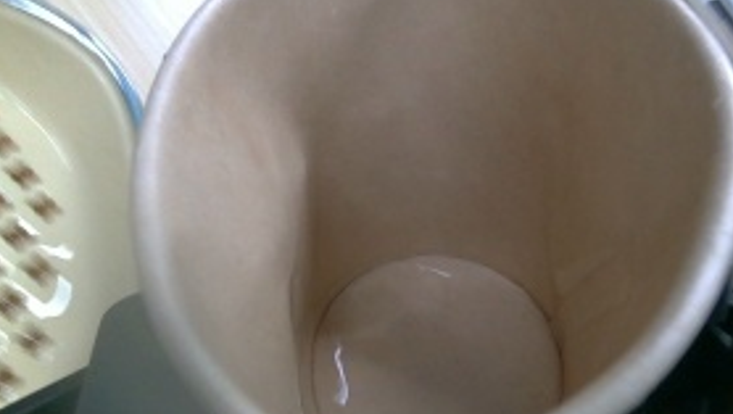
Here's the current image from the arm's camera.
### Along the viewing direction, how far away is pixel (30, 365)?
Roughly 5.7in

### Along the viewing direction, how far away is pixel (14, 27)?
Roughly 6.2in

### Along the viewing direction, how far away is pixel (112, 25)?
Roughly 13.3in

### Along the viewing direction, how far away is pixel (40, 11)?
Roughly 6.3in

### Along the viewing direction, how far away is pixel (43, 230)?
Roughly 6.3in

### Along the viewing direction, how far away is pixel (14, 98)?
Roughly 6.6in

